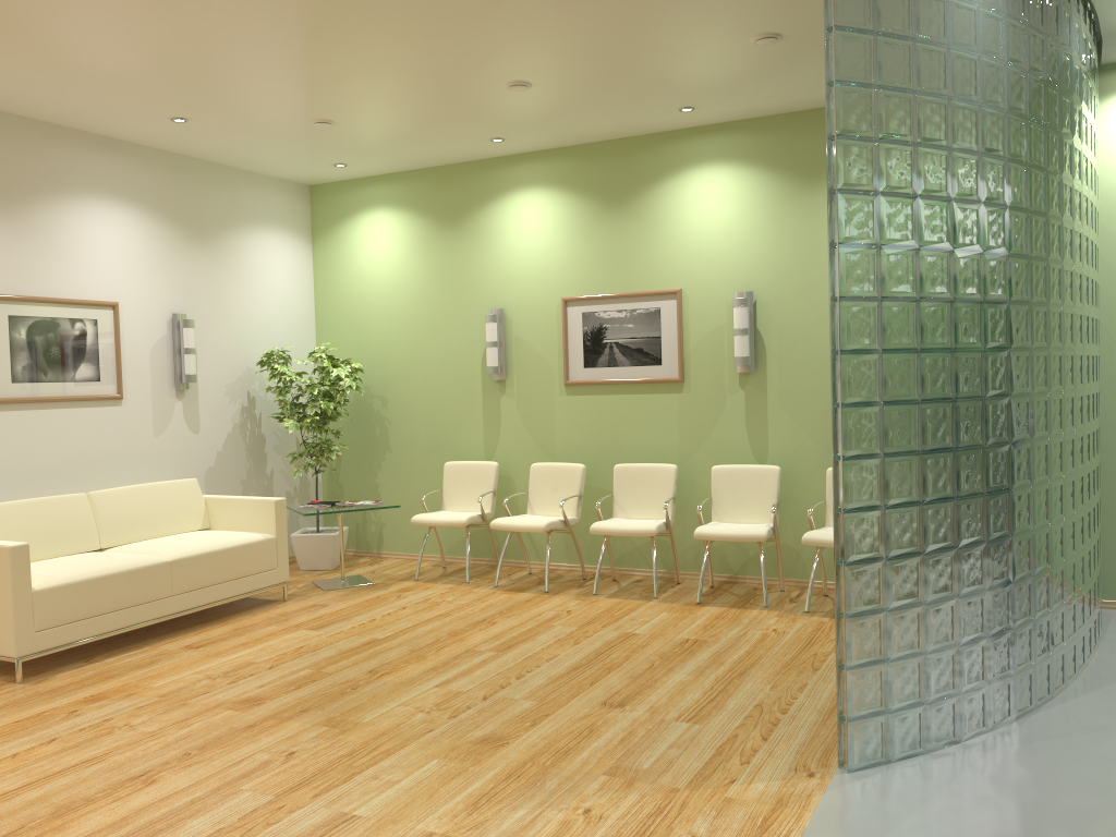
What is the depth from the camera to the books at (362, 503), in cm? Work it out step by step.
Opposite edges: (335, 504), (382, 503)
Real span parallel to the image plane ≈ 36.7 cm
Span in the image = √((382 - 335)² + (504 - 503)²) = 47 px
Focal length ≈ 970 px
Distance from the camera = focal length · real span / span in the image = 970 · 36.7 / 47 = 757.4 cm
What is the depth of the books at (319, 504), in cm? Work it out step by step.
Opposite edges: (300, 505), (346, 505)
Real span parallel to the image plane ≈ 35.2 cm
Span in the image = 346 - 300 = 46 px
Distance from the camera = focal length · real span / span in the image = 970 · 35.2 / 46 = 742.3 cm
